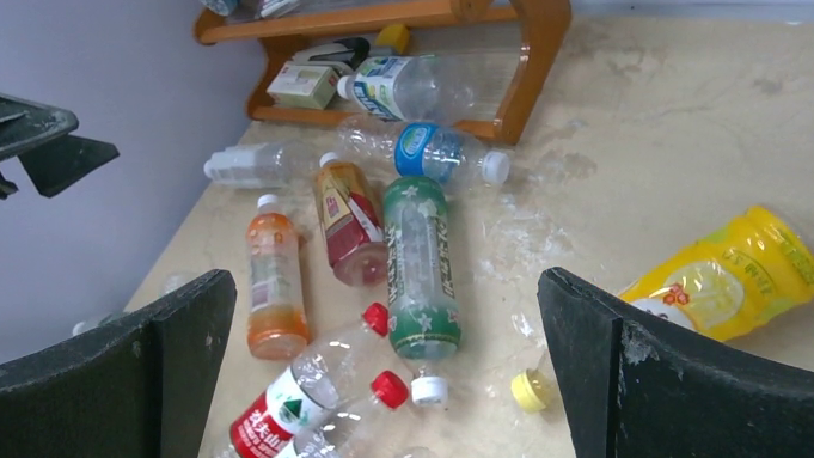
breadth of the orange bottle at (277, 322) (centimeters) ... 5.5
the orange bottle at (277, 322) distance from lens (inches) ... 21.3
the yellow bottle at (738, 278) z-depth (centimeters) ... 31.7
